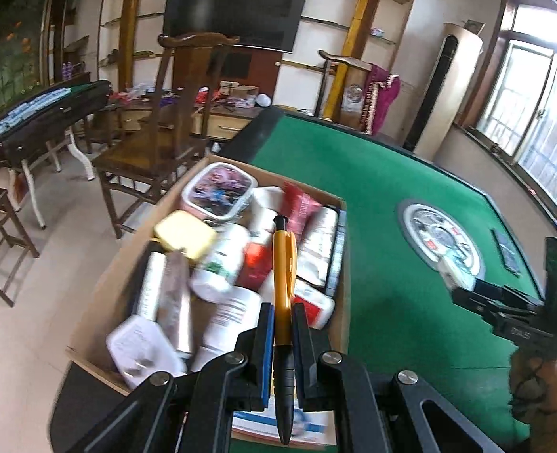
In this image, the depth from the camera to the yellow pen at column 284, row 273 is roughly 13.1 centimeters.
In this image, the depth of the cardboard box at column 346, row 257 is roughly 25.5 centimeters.
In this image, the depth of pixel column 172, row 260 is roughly 21.5 centimeters.
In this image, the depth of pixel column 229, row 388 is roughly 6.3 centimeters.
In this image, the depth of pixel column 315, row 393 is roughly 6.5 centimeters.
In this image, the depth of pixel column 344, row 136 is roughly 66.4 centimeters.
